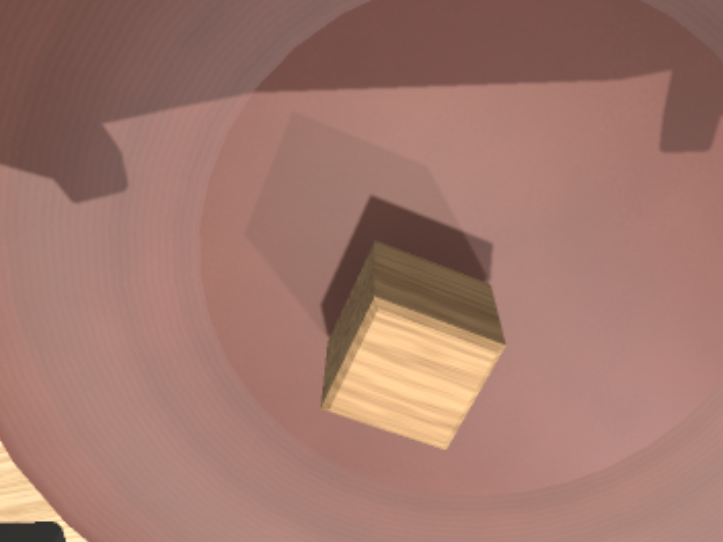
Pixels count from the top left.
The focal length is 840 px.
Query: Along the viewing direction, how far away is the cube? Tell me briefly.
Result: Around 0.166m.
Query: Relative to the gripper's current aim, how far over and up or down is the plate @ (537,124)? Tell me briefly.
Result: Jog 0.026m to the right and 0.033m up.
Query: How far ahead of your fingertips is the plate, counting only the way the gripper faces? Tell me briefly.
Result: Something like 0.082m.
